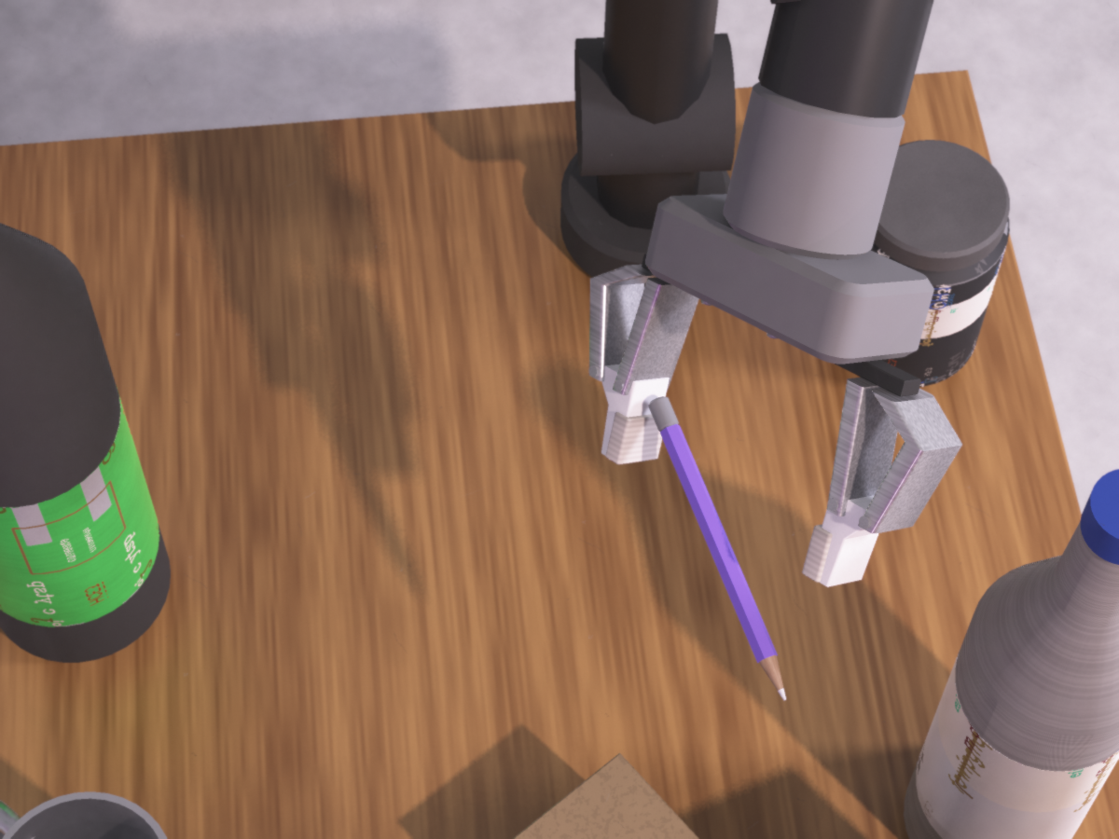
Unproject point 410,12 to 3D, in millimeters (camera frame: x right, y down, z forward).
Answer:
(-148, -404, 2235)

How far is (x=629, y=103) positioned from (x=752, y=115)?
0.29m

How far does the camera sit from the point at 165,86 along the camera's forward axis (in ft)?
7.17

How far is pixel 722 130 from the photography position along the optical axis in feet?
3.60

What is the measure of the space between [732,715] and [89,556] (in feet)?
1.01

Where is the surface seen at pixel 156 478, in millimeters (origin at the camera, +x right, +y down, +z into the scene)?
(-203, 30, 1132)

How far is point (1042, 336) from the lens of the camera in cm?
204.5

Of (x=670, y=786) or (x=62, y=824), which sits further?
(x=670, y=786)

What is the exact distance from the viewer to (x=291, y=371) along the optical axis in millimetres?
1165

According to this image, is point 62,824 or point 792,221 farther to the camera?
point 62,824

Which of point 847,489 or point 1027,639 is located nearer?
point 847,489

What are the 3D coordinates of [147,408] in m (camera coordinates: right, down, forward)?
(-0.211, -0.005, 1.153)

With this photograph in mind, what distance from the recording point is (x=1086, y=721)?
2.821ft

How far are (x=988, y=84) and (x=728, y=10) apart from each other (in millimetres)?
266

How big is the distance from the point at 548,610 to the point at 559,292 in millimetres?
187

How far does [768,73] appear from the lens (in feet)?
2.59

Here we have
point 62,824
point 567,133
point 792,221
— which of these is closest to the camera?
point 792,221

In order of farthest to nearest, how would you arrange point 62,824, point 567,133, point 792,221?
point 567,133 > point 62,824 > point 792,221

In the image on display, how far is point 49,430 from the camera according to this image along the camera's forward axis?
90.9 centimetres

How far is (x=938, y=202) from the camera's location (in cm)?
107.7

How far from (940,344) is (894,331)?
33.9 centimetres

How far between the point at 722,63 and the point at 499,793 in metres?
0.37

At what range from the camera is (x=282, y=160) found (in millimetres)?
1235
